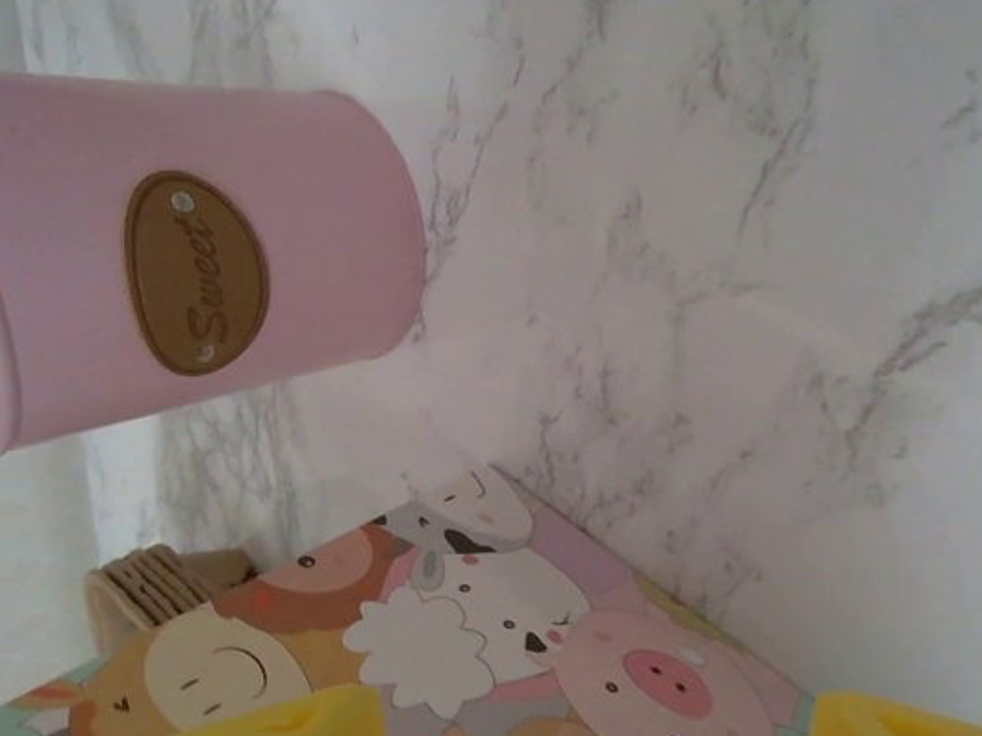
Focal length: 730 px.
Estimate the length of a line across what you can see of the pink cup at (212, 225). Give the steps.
Real size ~ 9.6 cm
Edges: (212, 89), (212, 395)
Apparent size = 395 - 89 = 306 px
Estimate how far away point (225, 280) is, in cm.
21.3
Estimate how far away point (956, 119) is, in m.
0.160
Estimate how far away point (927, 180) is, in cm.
16.7
